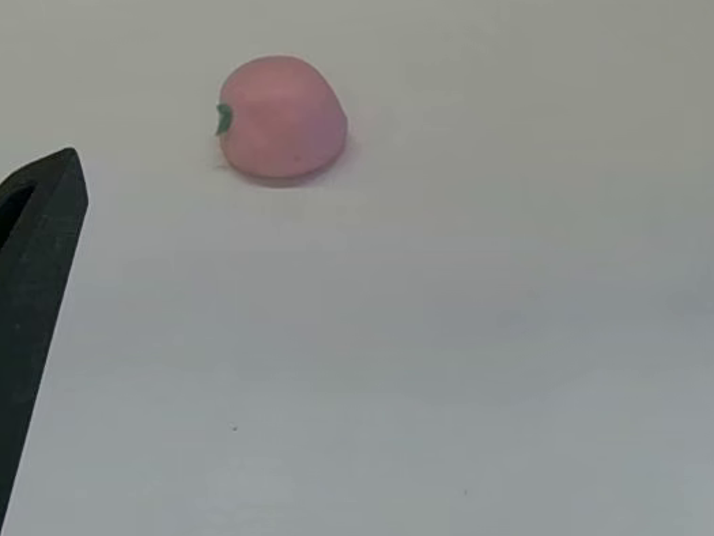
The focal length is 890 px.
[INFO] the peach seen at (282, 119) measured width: 63 mm
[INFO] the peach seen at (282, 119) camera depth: 427 mm
